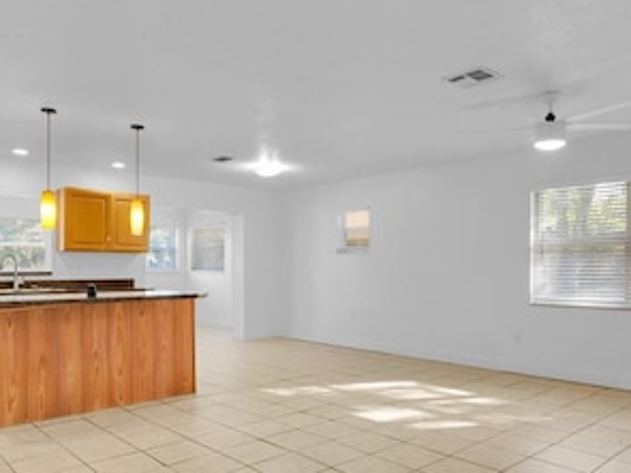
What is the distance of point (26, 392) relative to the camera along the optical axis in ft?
13.8

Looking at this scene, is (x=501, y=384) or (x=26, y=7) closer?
(x=26, y=7)

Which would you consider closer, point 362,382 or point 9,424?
point 9,424

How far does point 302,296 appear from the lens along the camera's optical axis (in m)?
9.27

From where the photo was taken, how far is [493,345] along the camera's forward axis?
6.58 meters

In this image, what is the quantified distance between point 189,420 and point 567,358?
4.00 metres

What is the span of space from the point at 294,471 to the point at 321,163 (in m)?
4.62

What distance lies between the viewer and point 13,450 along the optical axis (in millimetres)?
3536

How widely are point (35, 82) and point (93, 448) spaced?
8.53 feet

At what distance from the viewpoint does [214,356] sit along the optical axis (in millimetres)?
7541

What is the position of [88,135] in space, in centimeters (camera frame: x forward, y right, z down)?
(558, -226, -97)

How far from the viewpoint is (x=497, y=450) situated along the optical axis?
3.61 meters

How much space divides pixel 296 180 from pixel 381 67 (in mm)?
4744

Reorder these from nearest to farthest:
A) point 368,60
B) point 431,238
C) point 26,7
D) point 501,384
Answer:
point 26,7
point 368,60
point 501,384
point 431,238

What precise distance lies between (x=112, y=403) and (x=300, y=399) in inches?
65.2

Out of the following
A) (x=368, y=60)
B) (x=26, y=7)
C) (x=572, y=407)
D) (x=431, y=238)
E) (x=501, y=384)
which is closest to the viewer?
(x=26, y=7)

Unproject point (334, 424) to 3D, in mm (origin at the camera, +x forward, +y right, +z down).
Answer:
(4190, 143, 1457)

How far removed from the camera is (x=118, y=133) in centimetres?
551

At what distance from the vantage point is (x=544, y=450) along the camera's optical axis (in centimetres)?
361

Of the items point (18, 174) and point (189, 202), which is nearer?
point (18, 174)

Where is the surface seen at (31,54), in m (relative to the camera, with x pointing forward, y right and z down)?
(3.54, -1.78, -1.12)

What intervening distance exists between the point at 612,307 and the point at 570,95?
2.37 meters

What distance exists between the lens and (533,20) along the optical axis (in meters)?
3.15
